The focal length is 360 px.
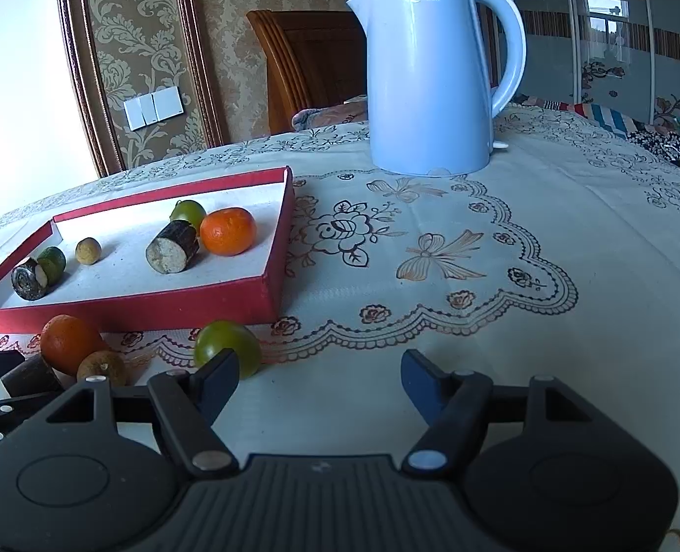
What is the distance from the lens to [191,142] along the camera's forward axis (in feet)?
3.28

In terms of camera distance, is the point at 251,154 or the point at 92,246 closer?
the point at 92,246

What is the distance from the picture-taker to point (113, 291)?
0.26 meters

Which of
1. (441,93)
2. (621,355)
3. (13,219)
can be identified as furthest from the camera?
(13,219)

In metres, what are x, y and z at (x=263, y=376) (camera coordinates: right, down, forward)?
(-0.039, 0.052, 0.180)

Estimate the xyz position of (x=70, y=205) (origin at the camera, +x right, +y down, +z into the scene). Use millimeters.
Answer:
(-458, -118, 495)

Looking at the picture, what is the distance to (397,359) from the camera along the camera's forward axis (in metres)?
0.18

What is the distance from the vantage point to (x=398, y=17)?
0.31m

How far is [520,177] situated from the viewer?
35.7cm

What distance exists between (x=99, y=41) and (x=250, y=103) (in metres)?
0.59

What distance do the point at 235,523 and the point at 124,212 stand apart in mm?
402

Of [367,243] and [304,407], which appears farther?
[367,243]

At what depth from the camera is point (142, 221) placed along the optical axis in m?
0.36

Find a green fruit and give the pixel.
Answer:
(227, 348)

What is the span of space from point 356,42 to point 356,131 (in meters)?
1.04

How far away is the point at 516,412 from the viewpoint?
0.275 feet

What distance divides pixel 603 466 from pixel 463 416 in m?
0.03

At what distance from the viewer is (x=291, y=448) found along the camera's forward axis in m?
0.14
